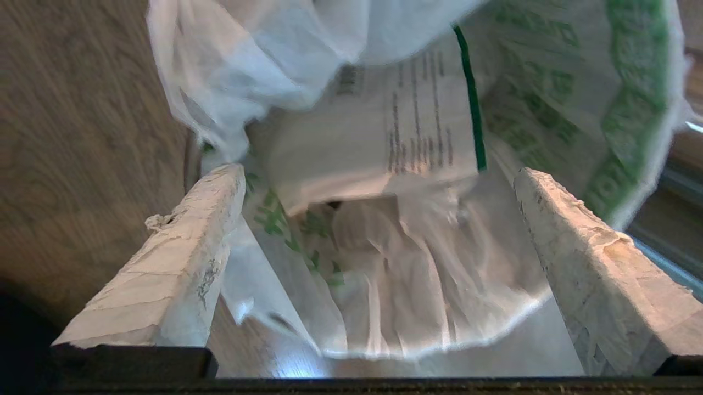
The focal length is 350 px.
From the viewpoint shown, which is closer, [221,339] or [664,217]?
[664,217]

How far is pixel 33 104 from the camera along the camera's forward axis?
36.5cm

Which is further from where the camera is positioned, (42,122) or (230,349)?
(230,349)

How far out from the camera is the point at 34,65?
1.145ft

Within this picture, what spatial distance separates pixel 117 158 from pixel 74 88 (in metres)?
0.08

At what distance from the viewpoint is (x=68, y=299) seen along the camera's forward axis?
488 millimetres

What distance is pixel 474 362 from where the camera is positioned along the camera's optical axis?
772mm

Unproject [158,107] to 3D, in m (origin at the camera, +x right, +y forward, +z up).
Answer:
(-0.222, 0.401, 0.105)

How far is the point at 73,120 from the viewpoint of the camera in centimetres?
38.2

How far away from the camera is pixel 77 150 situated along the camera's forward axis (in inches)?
15.66

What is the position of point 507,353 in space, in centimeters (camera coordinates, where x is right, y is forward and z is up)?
(34.3, 78.2, -34.3)

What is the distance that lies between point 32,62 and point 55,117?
56 mm

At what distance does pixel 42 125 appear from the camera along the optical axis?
377 millimetres

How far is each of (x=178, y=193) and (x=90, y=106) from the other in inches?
5.28

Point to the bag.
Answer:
(385, 109)

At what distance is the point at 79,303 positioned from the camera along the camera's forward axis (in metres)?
0.50

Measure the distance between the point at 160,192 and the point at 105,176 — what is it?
0.06 m

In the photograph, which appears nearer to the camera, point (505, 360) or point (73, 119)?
point (73, 119)
